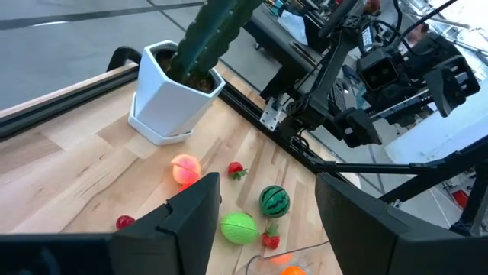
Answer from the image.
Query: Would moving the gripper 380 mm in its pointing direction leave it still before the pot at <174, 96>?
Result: nope
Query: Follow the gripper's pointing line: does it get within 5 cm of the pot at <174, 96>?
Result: nope
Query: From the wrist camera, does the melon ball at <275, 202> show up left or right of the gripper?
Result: right
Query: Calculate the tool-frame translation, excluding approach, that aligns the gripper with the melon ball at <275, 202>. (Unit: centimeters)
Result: right 4.6 cm, then down 21.8 cm
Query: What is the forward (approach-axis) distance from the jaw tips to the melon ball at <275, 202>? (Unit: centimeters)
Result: 31.0 cm
